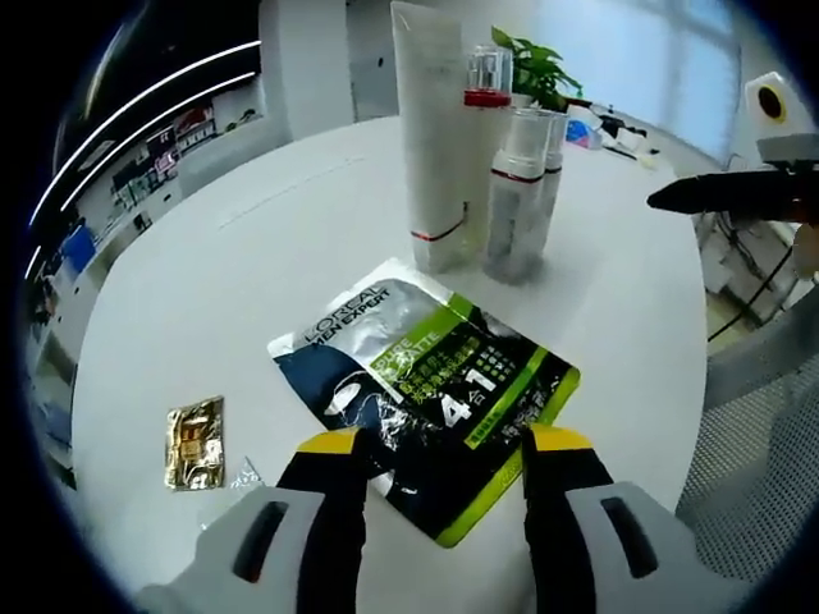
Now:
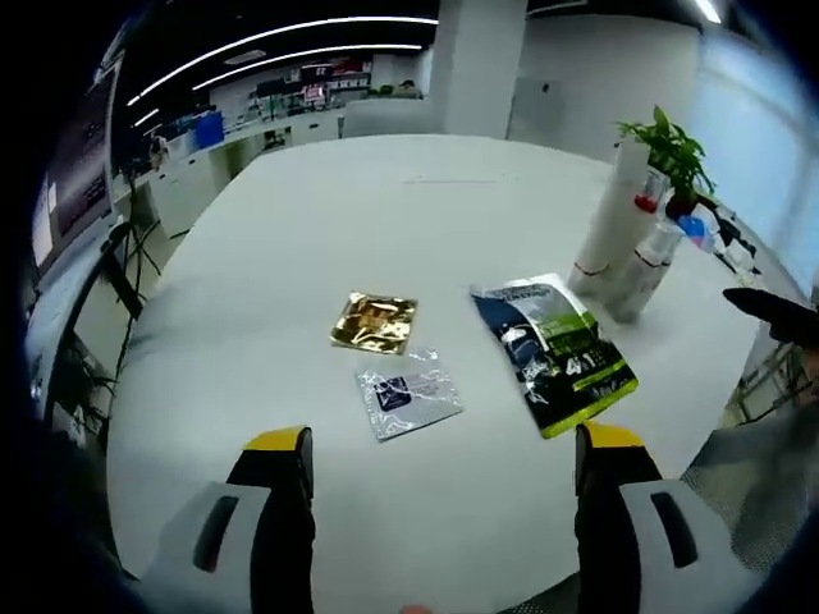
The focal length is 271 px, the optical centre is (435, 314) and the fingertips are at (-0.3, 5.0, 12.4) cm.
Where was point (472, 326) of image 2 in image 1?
[289, 407]
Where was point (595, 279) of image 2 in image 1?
[455, 237]
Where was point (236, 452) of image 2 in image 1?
out of view
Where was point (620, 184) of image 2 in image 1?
[421, 78]
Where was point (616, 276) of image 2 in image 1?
[484, 220]
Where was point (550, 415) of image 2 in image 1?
[443, 507]
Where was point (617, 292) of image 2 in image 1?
[493, 243]
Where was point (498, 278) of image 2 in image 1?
[318, 307]
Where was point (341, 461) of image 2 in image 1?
out of view
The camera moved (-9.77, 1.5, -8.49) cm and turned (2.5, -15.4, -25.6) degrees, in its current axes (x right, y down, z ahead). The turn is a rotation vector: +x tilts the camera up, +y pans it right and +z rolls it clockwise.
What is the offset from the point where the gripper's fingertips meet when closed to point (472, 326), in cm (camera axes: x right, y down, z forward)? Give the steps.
Match in image 1: (289, 407)
Lens distortion: too large to triangulate
Depth ≈ 23.7 cm
Right of the camera = (x − centre x) × depth / focal length = (472 − 435) × 23.7 / 271 = 3.2 cm
Down from the camera = (y − centre y) × depth / focal length = (326 − 314) × 23.7 / 271 = 1.0 cm
From the fingertips = (right, down, depth) − fingertips = (3.2, 1.0, 23.7) − (-0.3, 5.0, 12.4) = (3.5, -4.0, 11.3) cm
Would the fingertips close on that exact spot? no
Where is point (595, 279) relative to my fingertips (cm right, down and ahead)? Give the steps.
Match in image 1: (455, 237)
Lens distortion: too large to triangulate
Depth ≈ 26.0 cm
Right of the camera ≈ 17.6 cm
Down from the camera ≈ -3.8 cm
From the fingertips = (right, down, depth) − fingertips = (17.6, -3.8, 26.0) − (-0.3, 5.0, 12.4) = (17.9, -8.8, 13.6) cm
Would the fingertips close on that exact spot? no
